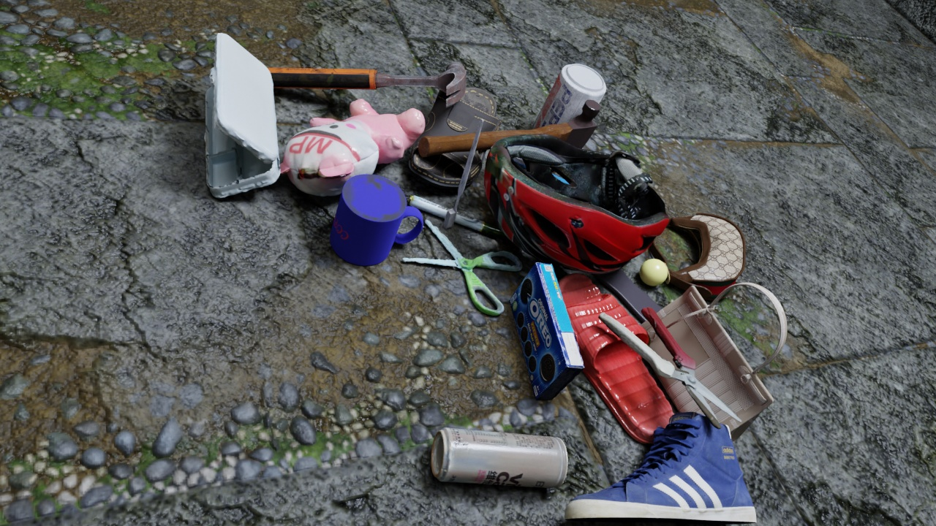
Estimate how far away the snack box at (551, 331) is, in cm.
81.7
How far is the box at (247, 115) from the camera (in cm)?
84.0
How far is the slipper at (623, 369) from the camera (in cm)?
85.4
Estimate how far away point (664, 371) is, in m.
0.794
